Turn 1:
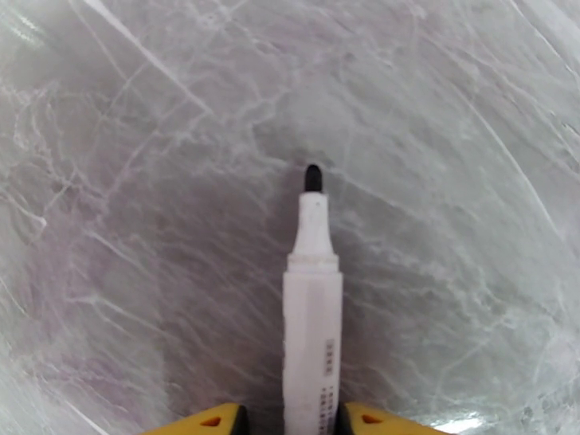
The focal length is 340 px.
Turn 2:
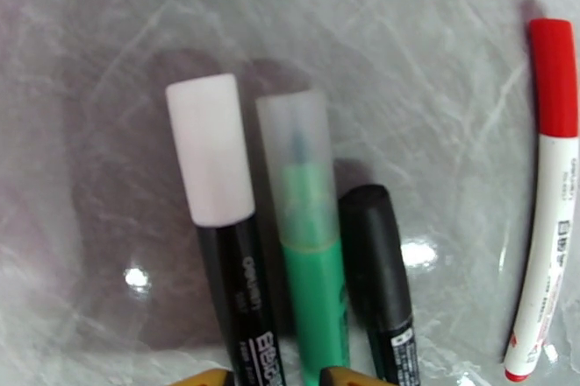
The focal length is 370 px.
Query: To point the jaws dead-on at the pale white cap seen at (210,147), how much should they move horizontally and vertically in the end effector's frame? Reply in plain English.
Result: Move 0.7 in to the left and 2.4 in up to align with the pale white cap seen at (210,147).
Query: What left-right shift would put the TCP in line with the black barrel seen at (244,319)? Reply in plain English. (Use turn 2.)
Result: Estimate: 0.4 in to the left.
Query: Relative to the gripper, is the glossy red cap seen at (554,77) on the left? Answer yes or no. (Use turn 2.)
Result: no
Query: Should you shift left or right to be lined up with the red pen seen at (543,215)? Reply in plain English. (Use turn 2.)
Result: Right, judging by the image.
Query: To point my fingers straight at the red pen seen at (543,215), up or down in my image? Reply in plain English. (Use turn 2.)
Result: Shift up.
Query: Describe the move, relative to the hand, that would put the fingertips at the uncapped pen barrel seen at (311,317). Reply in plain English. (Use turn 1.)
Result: The move is 0.1 in to the right, 1.4 in up and 0.1 in forward.
